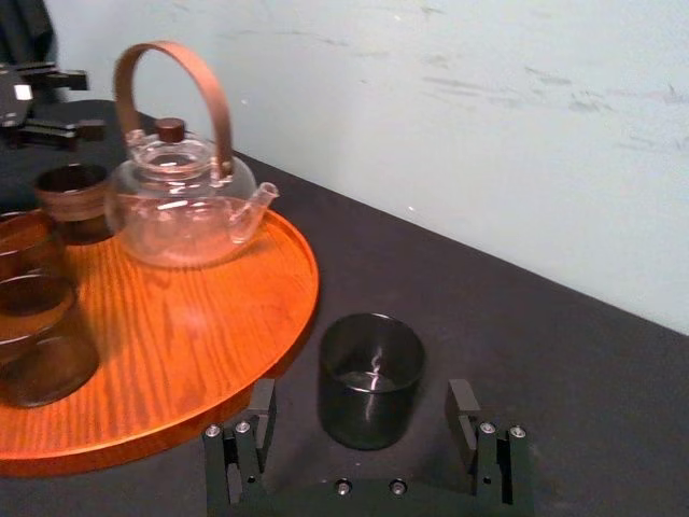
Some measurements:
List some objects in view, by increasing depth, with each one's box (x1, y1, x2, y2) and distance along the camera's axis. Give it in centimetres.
brown glass cup: [0, 275, 99, 407]; 25.0 cm
black glass cup: [318, 313, 425, 450]; 30.7 cm
round wooden tray: [0, 211, 319, 476]; 31.4 cm
brown glass cup: [0, 211, 75, 281]; 36.5 cm
glass teapot: [106, 41, 278, 267]; 36.5 cm
brown glass cup: [34, 164, 112, 244]; 38.4 cm

